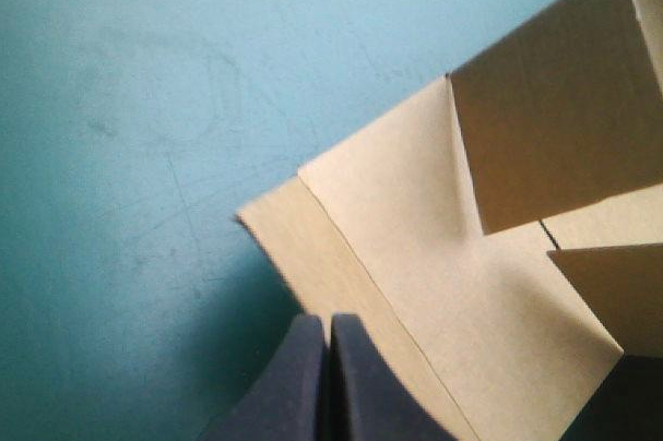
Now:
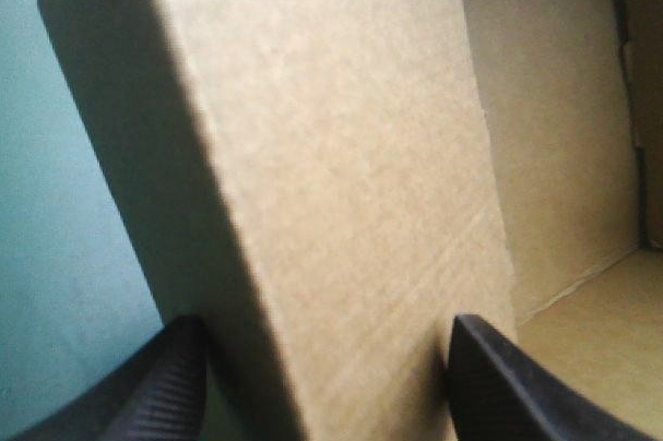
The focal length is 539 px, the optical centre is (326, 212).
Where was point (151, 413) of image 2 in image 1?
on the gripper
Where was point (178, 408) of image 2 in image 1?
on the gripper
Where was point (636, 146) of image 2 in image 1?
out of view
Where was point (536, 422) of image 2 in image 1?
on the gripper
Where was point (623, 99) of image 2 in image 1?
out of view
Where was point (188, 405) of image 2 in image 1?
on the gripper
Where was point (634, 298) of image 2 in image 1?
out of view
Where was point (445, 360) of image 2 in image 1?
on the gripper
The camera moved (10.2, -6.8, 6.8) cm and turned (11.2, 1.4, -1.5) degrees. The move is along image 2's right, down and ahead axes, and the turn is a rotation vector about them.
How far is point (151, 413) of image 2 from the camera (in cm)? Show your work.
Match in image 1: it moves with the camera, so can't triangulate
Depth by eye: about 8.7 cm
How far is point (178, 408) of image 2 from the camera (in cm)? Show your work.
Match in image 1: it moves with the camera, so can't triangulate
Depth by eye: about 9.9 cm
